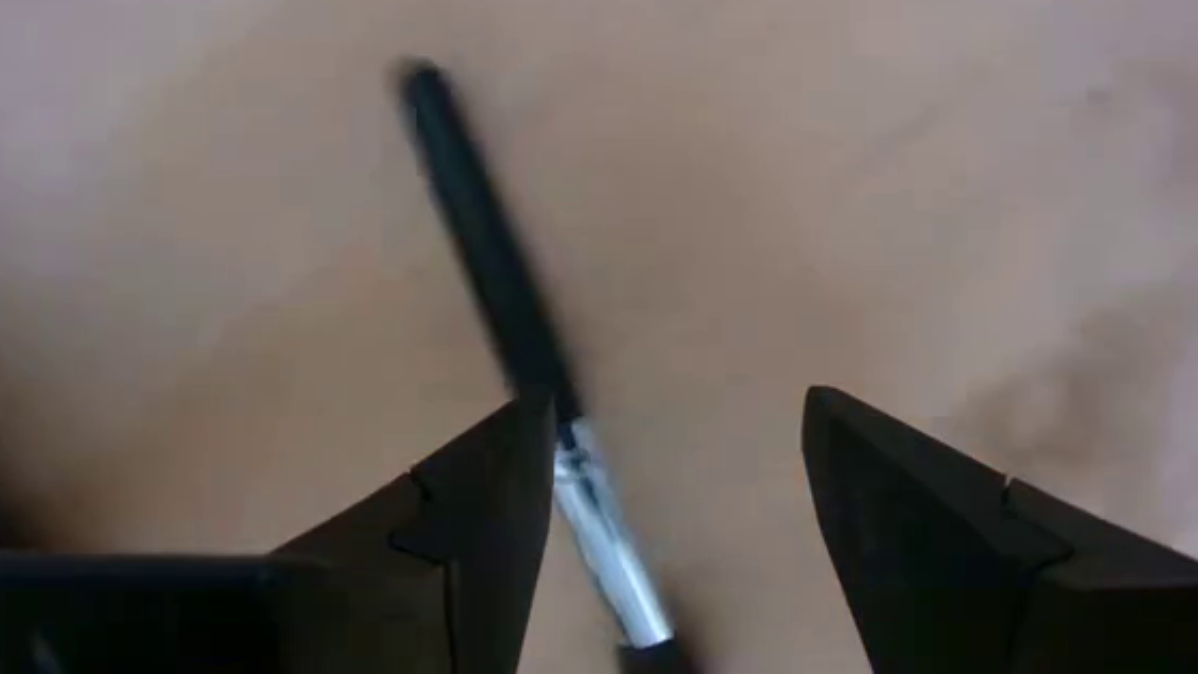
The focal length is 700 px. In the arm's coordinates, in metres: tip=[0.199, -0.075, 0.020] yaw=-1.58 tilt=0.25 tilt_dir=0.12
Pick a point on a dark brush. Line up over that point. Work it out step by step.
Dark brush: at (503, 310)
Where the gripper would land: (648, 367)
Offset right in the picture: about -0.030 m
Offset up in the picture: about 0.013 m
Picture right, in the arm's axes = (cos(yaw), sin(yaw)) = (cos(-1.58), sin(-1.58)) = (-0.009, -1.000)
Picture up, in the arm's axes = (-sin(yaw), cos(yaw)) = (1.000, -0.009)
Move = offset right * picture right + offset up * picture up = -0.030 * (-0.009, -1.000) + 0.013 * (1.000, -0.009) = (0.013, 0.030) m
New position = tip + move = (0.199, -0.075) + (0.013, 0.030) = (0.212, -0.045) m
Distance to move = sqrt(0.013^2 + 0.030^2) = 0.033 m
Lined up before the move (within 0.02 m)? 0.033 >= 0.02, so no
